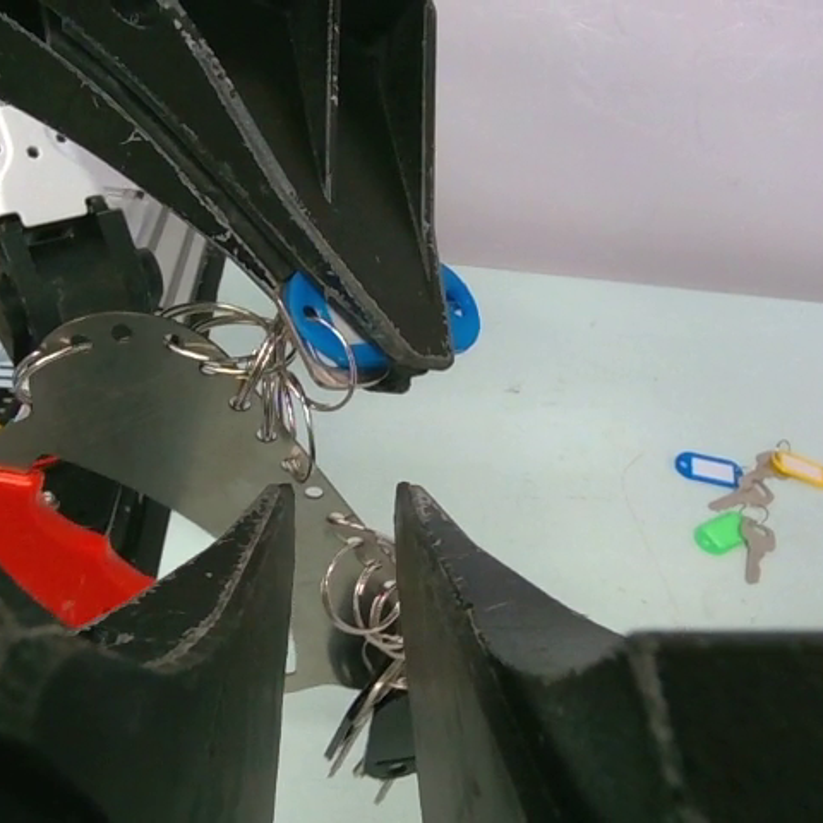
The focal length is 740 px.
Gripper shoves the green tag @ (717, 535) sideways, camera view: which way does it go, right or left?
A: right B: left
A
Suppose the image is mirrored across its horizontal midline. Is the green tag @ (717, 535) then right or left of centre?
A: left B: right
B
